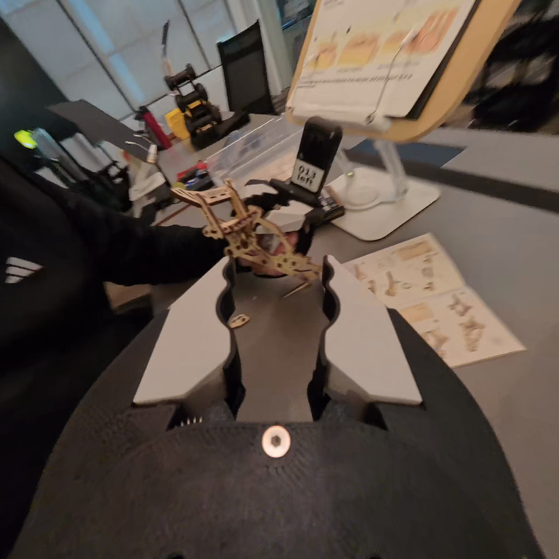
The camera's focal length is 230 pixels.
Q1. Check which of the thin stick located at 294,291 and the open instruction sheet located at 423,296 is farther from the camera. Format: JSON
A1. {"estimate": "thin stick"}

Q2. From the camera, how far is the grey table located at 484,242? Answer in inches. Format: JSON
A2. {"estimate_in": 12.6}

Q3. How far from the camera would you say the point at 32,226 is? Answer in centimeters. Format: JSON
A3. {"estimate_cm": 29.0}

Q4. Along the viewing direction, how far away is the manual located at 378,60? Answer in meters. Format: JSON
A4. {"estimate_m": 0.288}

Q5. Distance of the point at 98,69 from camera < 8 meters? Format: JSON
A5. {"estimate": true}

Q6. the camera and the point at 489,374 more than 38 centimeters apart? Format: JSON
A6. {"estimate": false}

